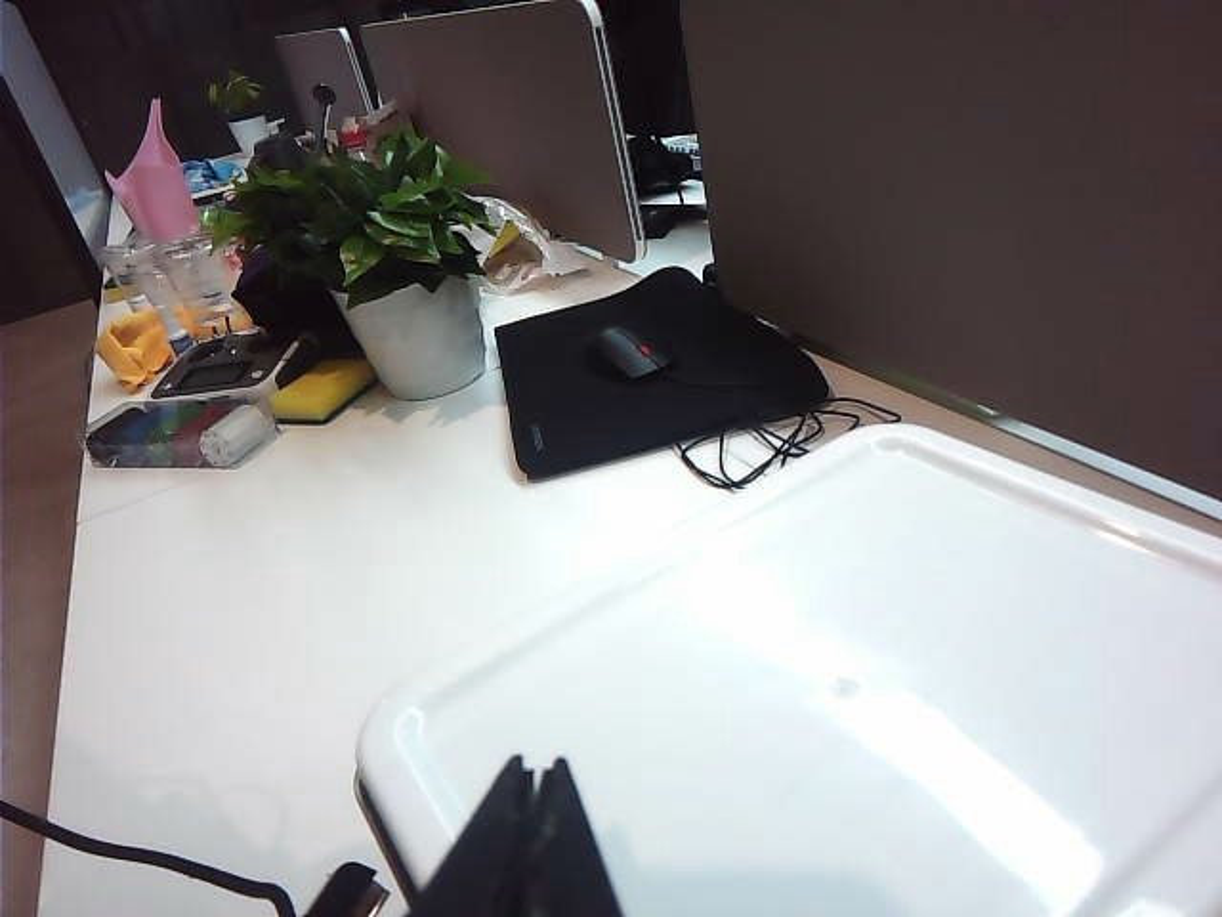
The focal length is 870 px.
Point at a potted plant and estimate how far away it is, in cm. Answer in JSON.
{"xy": [375, 228], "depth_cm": 80.4}
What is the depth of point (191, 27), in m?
3.16
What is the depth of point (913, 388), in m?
0.76
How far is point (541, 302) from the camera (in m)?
1.15
